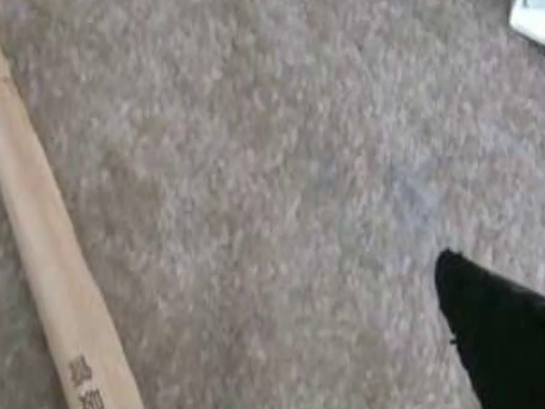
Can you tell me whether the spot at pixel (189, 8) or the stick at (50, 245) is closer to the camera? stick at (50, 245)
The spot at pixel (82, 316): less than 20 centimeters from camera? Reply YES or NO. YES
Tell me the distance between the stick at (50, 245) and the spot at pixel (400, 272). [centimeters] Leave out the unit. 12.7
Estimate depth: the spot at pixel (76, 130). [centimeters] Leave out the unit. 18.6
